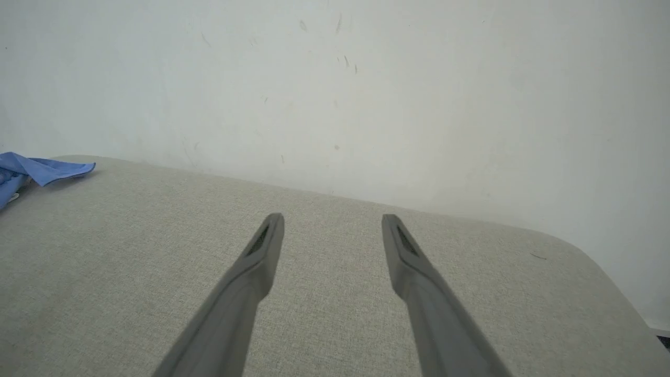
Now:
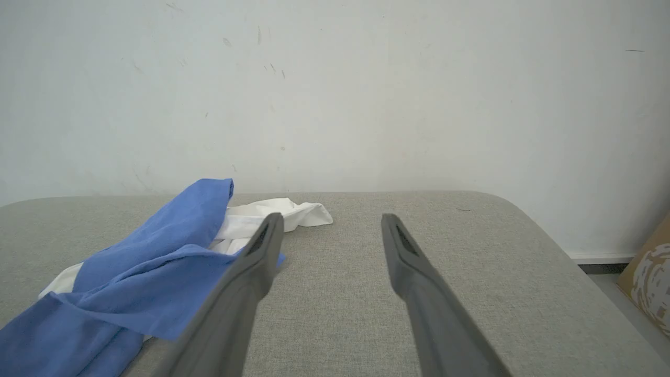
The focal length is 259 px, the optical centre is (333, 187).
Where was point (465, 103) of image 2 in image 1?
[556, 133]
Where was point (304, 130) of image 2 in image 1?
[364, 132]
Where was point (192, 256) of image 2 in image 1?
hidden
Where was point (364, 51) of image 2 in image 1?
[453, 56]
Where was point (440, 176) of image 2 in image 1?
[505, 209]
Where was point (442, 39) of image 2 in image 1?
[547, 57]
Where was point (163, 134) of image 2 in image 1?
[218, 112]
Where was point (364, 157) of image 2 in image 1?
[423, 173]
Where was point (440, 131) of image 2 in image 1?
[518, 160]
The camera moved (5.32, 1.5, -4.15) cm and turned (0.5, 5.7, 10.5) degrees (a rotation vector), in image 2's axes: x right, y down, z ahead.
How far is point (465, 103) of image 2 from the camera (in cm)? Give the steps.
In image 1: (556, 133)
Lens distortion: too large to triangulate
Depth by eye ≈ 51.0 cm
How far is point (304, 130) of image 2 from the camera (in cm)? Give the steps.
In image 1: (364, 132)
Lens distortion: small
Corrected for the turn = (364, 132) rotated by (-0.5, -5.7, -10.5) degrees = (328, 132)
Shift in x = 328 − 304 = 24 px
Pixels from centre = 328 − 333 = -5 px
Depth = (focal length × move right − pixels from centre × move ahead) / shift = (259 × 5.32 − (-5) × (-4.15)) / 24 = (1377.88 − 20.75) / 24 = 1357.13 / 24 = 56.5 cm
